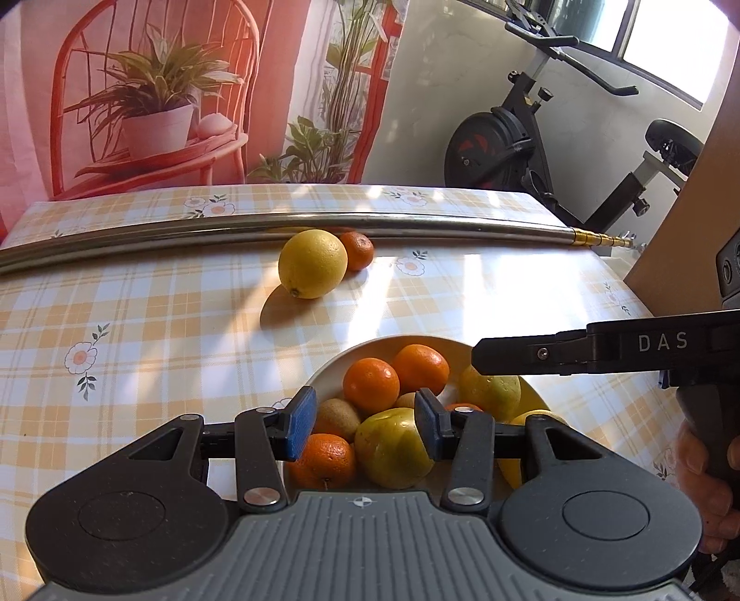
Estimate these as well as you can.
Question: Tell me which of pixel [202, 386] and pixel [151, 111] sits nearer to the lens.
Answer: Pixel [202, 386]

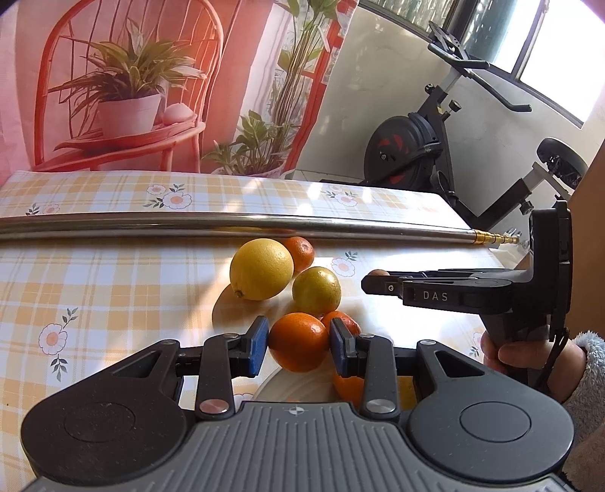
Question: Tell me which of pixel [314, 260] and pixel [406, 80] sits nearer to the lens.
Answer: Pixel [314, 260]

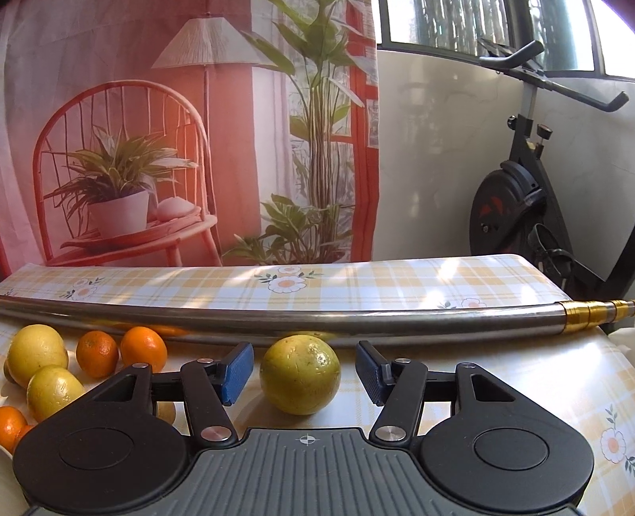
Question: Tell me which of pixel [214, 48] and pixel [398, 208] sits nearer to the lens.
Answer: Pixel [214, 48]

